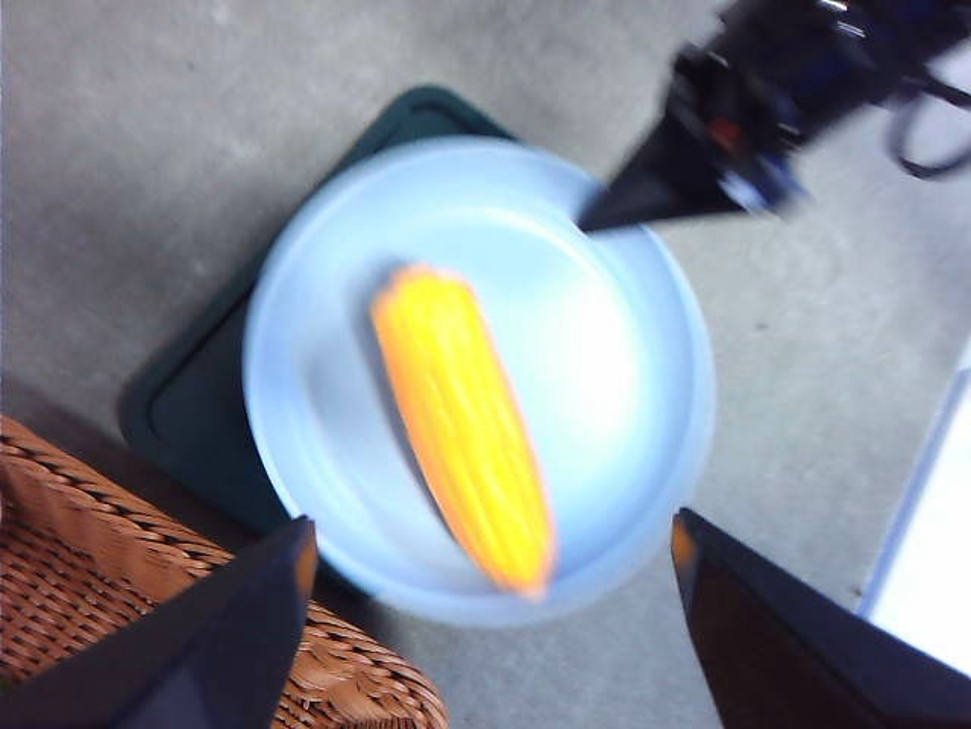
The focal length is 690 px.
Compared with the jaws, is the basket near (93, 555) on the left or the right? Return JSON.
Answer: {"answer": "left"}
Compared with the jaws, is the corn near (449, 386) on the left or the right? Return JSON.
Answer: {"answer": "left"}
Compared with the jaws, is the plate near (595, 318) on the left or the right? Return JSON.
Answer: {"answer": "right"}
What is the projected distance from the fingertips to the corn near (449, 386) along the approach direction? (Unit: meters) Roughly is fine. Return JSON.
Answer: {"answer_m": 0.16}
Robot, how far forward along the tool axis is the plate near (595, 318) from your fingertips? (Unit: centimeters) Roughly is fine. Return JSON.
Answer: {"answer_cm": 25}
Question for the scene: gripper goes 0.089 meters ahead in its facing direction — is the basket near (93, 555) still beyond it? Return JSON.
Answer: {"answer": true}
